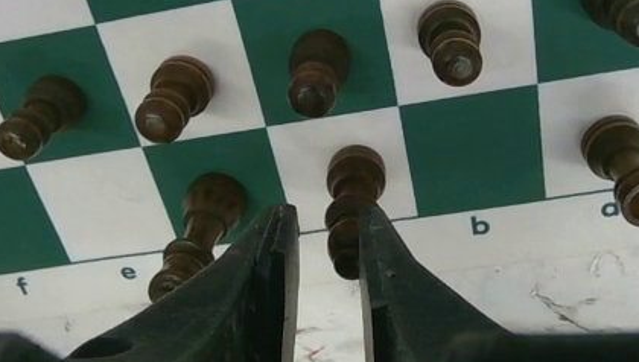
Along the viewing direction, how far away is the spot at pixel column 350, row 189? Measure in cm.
18.1
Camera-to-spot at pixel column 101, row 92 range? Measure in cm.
18.3
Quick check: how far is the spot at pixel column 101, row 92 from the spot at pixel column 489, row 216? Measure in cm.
11.6
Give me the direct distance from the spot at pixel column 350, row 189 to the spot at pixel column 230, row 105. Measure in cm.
4.0
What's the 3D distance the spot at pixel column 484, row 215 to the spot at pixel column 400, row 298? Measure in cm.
10.9
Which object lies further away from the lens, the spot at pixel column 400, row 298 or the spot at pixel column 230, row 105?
spot at pixel column 230, row 105
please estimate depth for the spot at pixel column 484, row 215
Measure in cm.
19.3
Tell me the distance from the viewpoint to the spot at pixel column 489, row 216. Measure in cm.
19.3
